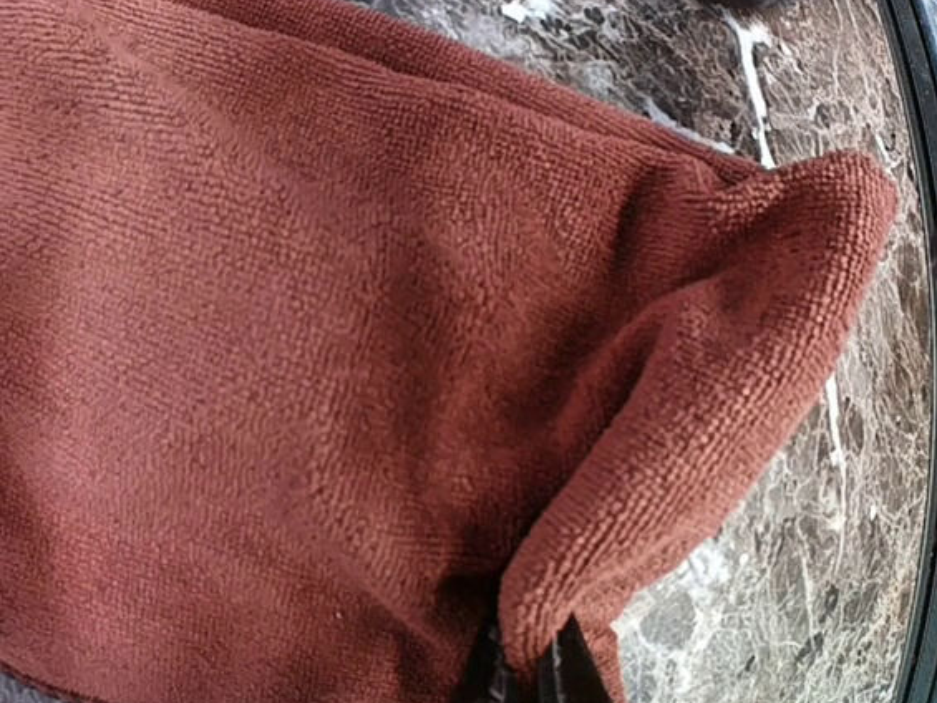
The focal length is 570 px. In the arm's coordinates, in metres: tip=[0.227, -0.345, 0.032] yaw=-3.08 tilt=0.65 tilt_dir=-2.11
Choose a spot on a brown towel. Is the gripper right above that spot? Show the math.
Brown towel: at (332, 310)
Spot straight below the gripper: (508, 609)
Gap right in the picture ≈ -0.033 m
Gap up in the picture ≈ 0.057 m
Picture right, in the arm's axes = (cos(yaw), sin(yaw)) = (cos(-3.08), sin(-3.08)) = (-0.998, -0.062)
Picture up, in the arm's axes = (-sin(yaw), cos(yaw)) = (0.062, -0.998)
Move = gap right × picture right + gap up × picture up = -0.033 × (-0.998, -0.062) + 0.057 × (0.062, -0.998) = (0.036, -0.055) m
New position = tip + move = (0.227, -0.345) + (0.036, -0.055) = (0.263, -0.400) m
Length of the move = √(0.036² + (-0.055)²) = 0.066 m
Lined up (within 0.02 m)? 0.066 ≥ 0.02, so no
